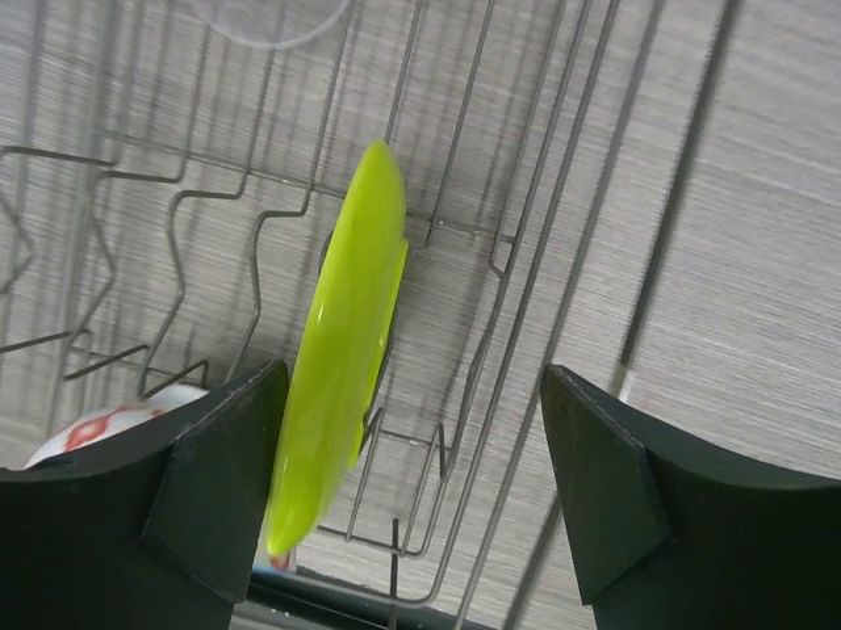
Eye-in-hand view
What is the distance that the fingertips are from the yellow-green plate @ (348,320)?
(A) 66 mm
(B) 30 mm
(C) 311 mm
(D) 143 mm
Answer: B
